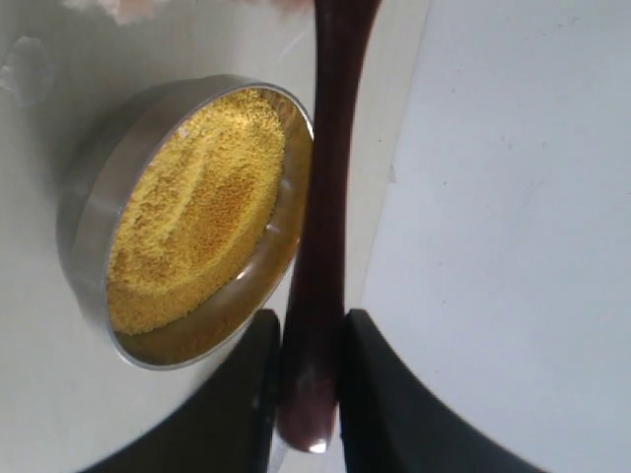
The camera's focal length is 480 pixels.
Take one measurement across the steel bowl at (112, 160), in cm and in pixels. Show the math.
Actual span ≈ 12.7 cm
Edge pixels: (155, 368), (203, 78)
Span in pixels = √((203 - 155)² + (368 - 78)²) = 294 px
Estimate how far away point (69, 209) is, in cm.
18.7
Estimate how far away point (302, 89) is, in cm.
34.6
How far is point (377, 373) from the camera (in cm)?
8.6
